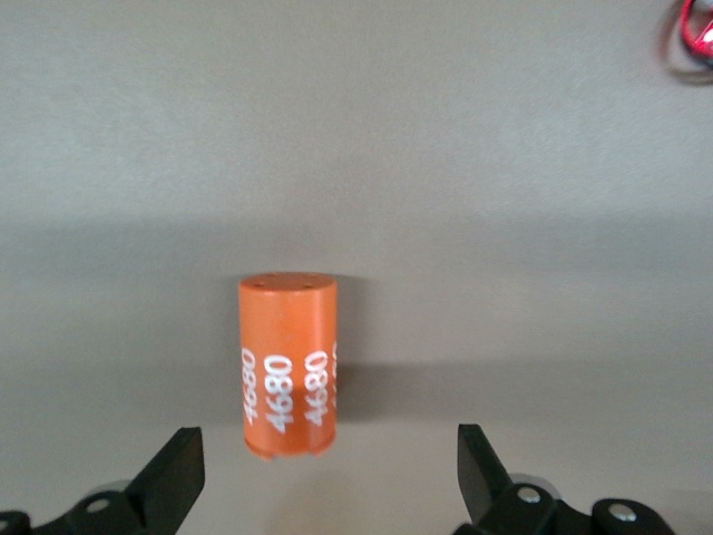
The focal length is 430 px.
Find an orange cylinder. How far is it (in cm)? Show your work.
Position in the image: (287, 309)
Endpoints: (242, 366), (335, 366)
Size in pixels = 335 − 242 = 93 px
Actual size ≈ 4.2 cm
Depth = focal length × actual size ÷ size in pixels = 430 × 4.2 ÷ 93 = 19.4 cm
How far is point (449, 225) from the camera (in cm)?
21.5
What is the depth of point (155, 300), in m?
0.221
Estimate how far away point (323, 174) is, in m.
0.210
